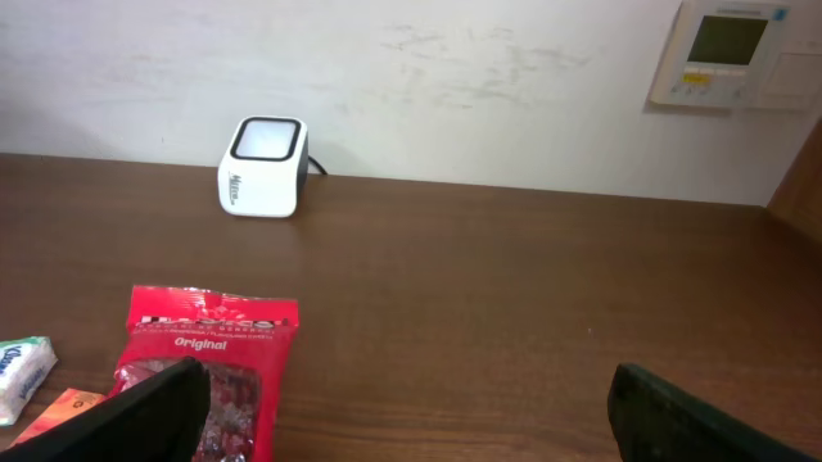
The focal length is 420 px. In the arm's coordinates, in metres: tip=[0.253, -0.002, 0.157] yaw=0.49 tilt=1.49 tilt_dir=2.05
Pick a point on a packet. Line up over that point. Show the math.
Packet: pixel (27, 353)
Going straight down, the gripper lands: below the picture
Gap right in the picture ≈ -0.238 m
Gap up in the picture ≈ 0.128 m
Picture right, in the arm's axes = (cos(yaw), sin(yaw)) = (cos(0.49), sin(0.49)) = (0.882, 0.471)
Picture up, in the arm's axes = (-sin(yaw), cos(yaw)) = (-0.471, 0.882)
Move = gap right × picture right + gap up × picture up = -0.238 × (0.882, 0.471) + 0.128 × (-0.471, 0.882) = (-0.270, 0.001) m
New position = tip + move = (0.253, -0.002) + (-0.270, 0.001) = (-0.017, -0.001) m
Distance to move = √((-0.270)² + 0.001²) = 0.270 m
Already lined up (within 0.02 m)? 0.270 ≥ 0.02, so no
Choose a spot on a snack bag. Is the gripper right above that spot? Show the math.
Snack bag: pixel (233, 331)
Going straight down, the gripper lands: below the picture
Gap right in the picture ≈ -0.106 m
Gap up in the picture ≈ 0.137 m
Picture right, in the arm's axes = (cos(yaw), sin(yaw)) = (cos(0.49), sin(0.49)) = (0.882, 0.471)
Picture up, in the arm's axes = (-sin(yaw), cos(yaw)) = (-0.471, 0.882)
Move = gap right × picture right + gap up × picture up = -0.106 × (0.882, 0.471) + 0.137 × (-0.471, 0.882) = (-0.158, 0.071) m
New position = tip + move = (0.253, -0.002) + (-0.158, 0.071) = (0.095, 0.069) m
Distance to move = √((-0.158)² + 0.071²) = 0.173 m
Lined up (within 0.02 m)? 0.173 ≥ 0.02, so no
